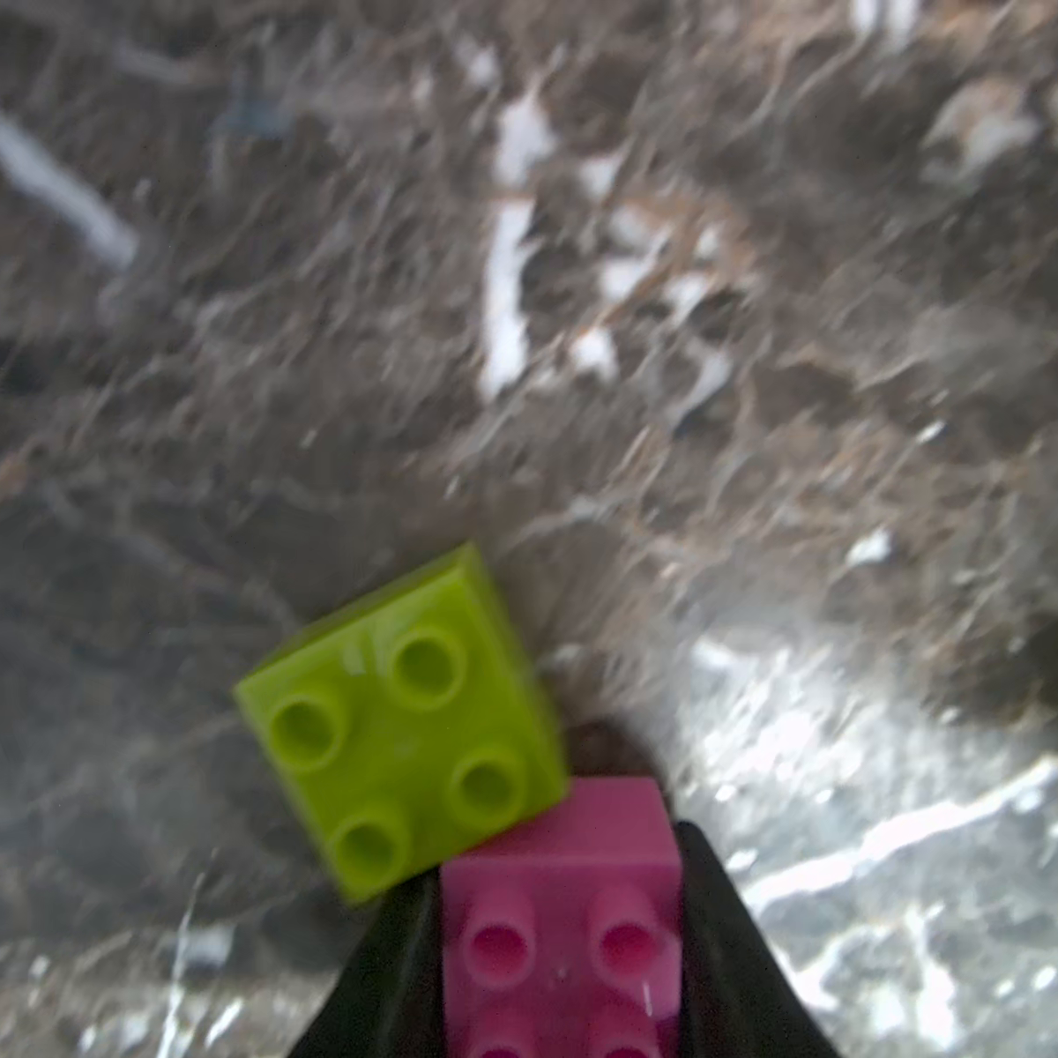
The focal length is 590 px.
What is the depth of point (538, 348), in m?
0.09
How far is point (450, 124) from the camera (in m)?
0.08
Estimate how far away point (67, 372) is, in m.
0.09
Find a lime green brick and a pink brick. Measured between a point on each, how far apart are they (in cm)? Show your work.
Lime green brick: at (396, 711), depth ≈ 7.2 cm
Pink brick: at (560, 953), depth ≈ 7.4 cm
Offset across the image ≈ 3.5 cm
Depth offset = 7.4 - 7.2 = 0.2 cm
Straight-line distance = √(offset across the image² + depth offset²) = √(3.5² + 0.2²) = 3.5 cm
